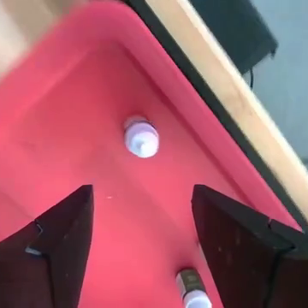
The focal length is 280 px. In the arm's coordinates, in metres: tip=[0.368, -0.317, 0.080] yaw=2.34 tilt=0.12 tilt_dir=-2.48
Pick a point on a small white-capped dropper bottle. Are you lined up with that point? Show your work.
Small white-capped dropper bottle: pixel (140, 138)
Where the gripper would land: (136, 151)
Offset right in the picture ≈ -0.002 m
Offset up in the picture ≈ 0.017 m
Picture right, in the arm's axes = (cos(yaw), sin(yaw)) = (cos(2.34), sin(2.34)) = (-0.696, 0.718)
Picture up, in the arm's axes = (-sin(yaw), cos(yaw)) = (-0.718, -0.696)
Move = offset right * picture right + offset up * picture up = -0.002 * (-0.696, 0.718) + 0.017 * (-0.718, -0.696) = (-0.011, -0.013) m
New position = tip + move = (0.368, -0.317) + (-0.011, -0.013) = (0.357, -0.330) m
Length of the move = sqrt((-0.011)^2 + (-0.013)^2) = 0.017 m
Lined up (within 0.02 m)? 0.017 < 0.02, so yes
